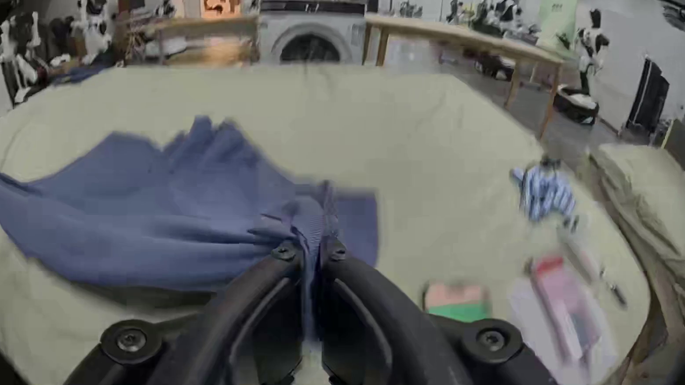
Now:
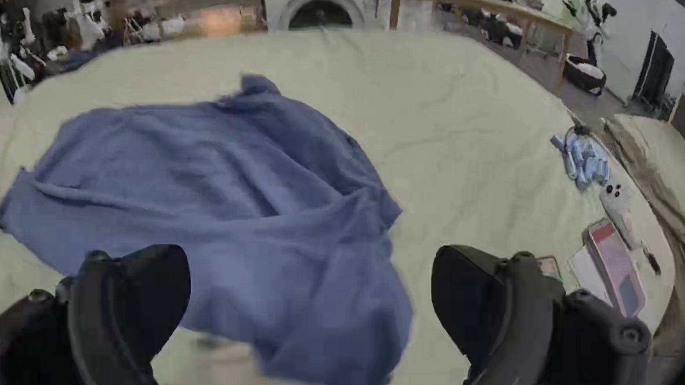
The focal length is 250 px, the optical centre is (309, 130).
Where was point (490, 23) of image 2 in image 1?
[484, 56]
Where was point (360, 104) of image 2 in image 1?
[320, 140]
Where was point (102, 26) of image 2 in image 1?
[107, 39]
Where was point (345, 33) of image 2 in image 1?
[327, 71]
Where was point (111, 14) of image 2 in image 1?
[115, 29]
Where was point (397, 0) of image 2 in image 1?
[385, 37]
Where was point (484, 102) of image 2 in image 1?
[445, 140]
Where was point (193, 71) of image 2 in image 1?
[182, 99]
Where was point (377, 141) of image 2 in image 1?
[326, 175]
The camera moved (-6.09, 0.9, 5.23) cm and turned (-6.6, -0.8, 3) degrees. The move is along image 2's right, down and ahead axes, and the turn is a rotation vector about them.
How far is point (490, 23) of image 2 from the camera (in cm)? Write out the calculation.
Same point in image 1: (484, 56)
Lens distortion: too large to triangulate
Depth by eye ≈ 299.5 cm
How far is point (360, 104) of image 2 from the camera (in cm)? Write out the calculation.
Same point in image 1: (320, 140)
Lens distortion: small
Without the rotation = (320, 140) rotated by (6.6, 0.8, -3) degrees = (323, 110)
Shift in x = 323 − 360 = -37 px
Pixels from centre = 323 − 309 = 14 px
Depth = (focal length × move right − pixels from centre × move ahead) / shift = (250 × (-6.09) − 14 × 5.23) / (-37) = (-1522.5 − 73.22) / (-37) = -1595.72 / (-37) = 43.1 cm
